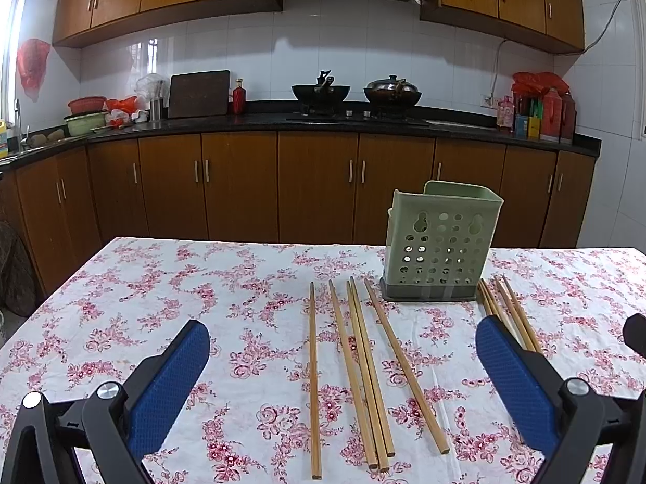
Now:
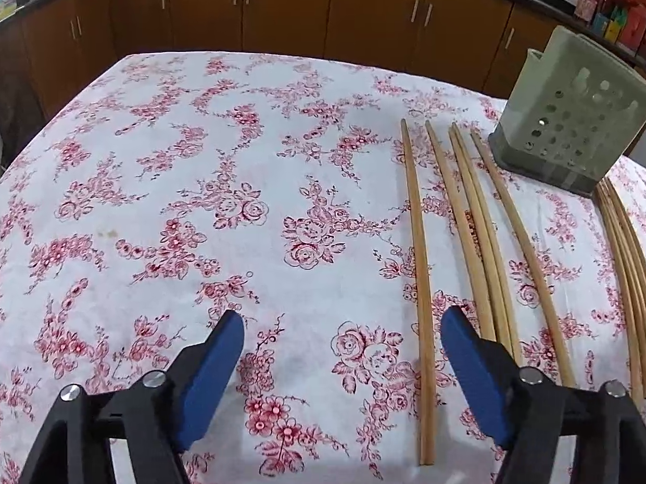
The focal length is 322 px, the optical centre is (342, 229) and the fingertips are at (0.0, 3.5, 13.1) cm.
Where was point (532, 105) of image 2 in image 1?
[392, 252]
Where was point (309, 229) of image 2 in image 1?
[245, 358]
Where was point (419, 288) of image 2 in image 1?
[311, 385]
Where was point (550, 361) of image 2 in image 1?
[417, 418]
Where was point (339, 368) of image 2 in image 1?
[260, 427]
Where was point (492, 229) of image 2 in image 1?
[368, 344]
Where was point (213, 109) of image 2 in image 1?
[183, 287]
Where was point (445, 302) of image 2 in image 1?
[329, 390]
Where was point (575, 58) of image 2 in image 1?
[411, 208]
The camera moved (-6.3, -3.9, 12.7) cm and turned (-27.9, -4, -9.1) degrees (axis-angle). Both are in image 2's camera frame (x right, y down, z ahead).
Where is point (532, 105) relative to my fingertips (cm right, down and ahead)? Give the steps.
Match in image 1: (392, 252)
Lens distortion: too large to triangulate
Depth ≈ 21.8 cm
Right of the camera ≈ 15.7 cm
Down from the camera ≈ -10.2 cm
Offset = (right, down, depth) − fingertips = (15.7, -10.2, 21.8) − (0.0, 3.5, 13.1) = (15.7, -13.7, 8.7) cm
Between the fingers? no
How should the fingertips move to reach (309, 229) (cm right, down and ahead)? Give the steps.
Match in image 1: (245, 358)
Lens distortion: too large to triangulate
Depth ≈ 19.4 cm
Right of the camera = (x − centre x) × depth / focal length = (309 − 342) × 19.4 / 322 = -2.0 cm
Down from the camera = (y − centre y) × depth / focal length = (229 − 229) × 19.4 / 322 = 0.0 cm
Offset = (right, down, depth) − fingertips = (-2.0, 0.0, 19.4) − (0.0, 3.5, 13.1) = (-2.0, -3.5, 6.3) cm
Between the fingers? no
